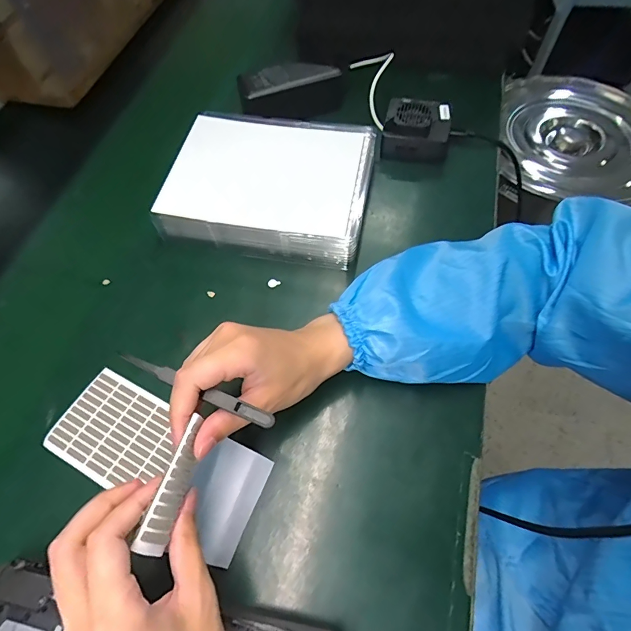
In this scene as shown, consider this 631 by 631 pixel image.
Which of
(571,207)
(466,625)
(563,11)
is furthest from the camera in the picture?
(563,11)

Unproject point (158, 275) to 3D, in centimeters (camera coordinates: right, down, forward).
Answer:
(-16.5, -4.2, 42.3)

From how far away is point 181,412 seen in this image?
0.251 meters

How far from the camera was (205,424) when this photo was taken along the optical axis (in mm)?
257

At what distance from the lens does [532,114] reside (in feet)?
3.001

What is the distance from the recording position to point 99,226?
1.561 ft

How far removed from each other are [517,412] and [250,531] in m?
0.914

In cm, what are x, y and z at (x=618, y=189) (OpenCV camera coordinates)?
(57.2, -23.7, 75.8)

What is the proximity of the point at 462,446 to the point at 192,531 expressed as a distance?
216 mm

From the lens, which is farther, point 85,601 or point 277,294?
point 277,294

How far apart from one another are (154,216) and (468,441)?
0.369 meters

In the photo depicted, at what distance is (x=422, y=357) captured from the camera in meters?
0.314

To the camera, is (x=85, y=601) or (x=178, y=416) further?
(x=178, y=416)

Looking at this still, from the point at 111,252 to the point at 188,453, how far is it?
0.950 ft

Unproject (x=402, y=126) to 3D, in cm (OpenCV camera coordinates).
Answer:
(9.9, -21.7, 46.0)

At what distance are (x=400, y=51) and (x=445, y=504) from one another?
0.560m

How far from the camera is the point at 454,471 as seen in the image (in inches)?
12.67

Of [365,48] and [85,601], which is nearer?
[85,601]

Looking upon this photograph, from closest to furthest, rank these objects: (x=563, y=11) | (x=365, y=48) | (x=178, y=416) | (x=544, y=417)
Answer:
(x=178, y=416) → (x=365, y=48) → (x=544, y=417) → (x=563, y=11)

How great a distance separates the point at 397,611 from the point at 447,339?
7.77 inches

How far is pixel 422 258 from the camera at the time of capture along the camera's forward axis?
1.192 ft

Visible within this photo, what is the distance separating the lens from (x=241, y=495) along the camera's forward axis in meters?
0.312

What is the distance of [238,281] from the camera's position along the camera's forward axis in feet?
1.371
